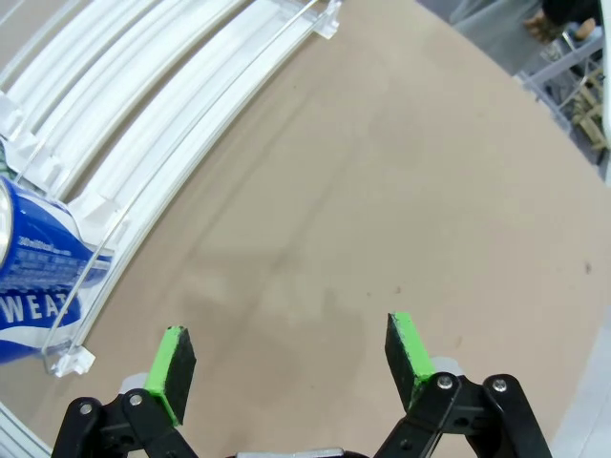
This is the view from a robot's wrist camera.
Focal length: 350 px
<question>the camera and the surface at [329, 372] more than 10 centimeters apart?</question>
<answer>yes</answer>
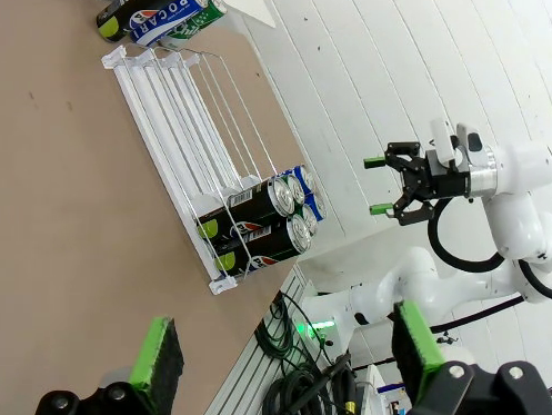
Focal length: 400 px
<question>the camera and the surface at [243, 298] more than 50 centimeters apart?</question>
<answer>yes</answer>
